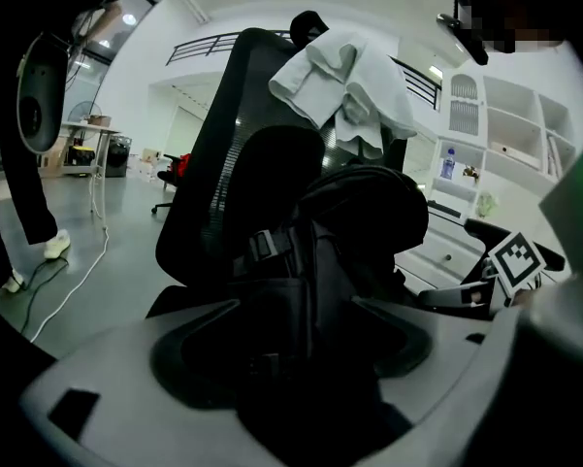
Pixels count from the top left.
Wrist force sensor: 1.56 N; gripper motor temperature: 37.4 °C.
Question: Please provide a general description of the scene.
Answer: The view shows a bright indoor workspace with pale walls, a grey-green floor and an upper railing. A dark office chair stands in the centre, holding a black bag on its seat and with a pale cloth draped over its back. White shelving stands to the right, while a person's legs, a table and assorted items are visible to the left.

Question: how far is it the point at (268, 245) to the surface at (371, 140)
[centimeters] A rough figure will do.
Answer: Just about 27 cm.

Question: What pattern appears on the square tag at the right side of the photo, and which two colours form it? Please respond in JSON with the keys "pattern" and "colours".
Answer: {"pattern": "blocky, pixel-like fiducial marker", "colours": ["black", "white"]}

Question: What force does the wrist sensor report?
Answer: 1.56 N.

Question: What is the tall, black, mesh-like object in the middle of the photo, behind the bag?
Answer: The backrest of an office chair.

